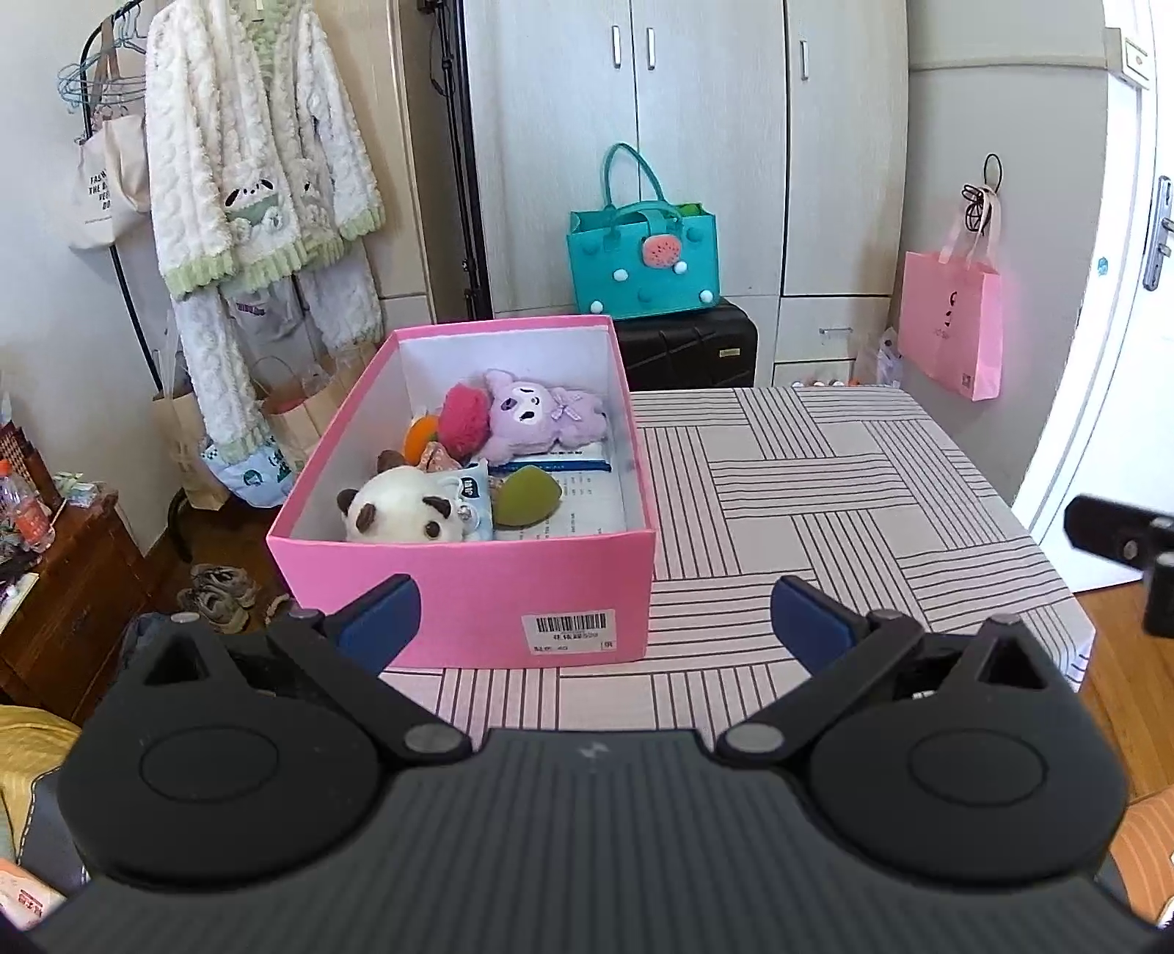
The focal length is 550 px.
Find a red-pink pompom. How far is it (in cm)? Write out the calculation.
Position in the image: (463, 419)
Edges: (438, 421), (489, 421)
Span in the image = 489 - 438 = 51 px
Actual span: about 4.4 cm
Distance from the camera = focal length * actual span / span in the image = 550 * 4.4 / 51 = 47.5 cm
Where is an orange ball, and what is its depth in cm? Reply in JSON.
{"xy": [420, 434], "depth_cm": 46.0}
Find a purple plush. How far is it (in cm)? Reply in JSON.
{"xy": [536, 412], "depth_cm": 46.2}
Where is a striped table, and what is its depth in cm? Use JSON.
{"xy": [844, 500], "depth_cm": 42.7}
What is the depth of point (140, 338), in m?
1.070
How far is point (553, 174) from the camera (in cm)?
106.6
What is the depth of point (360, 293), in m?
1.209
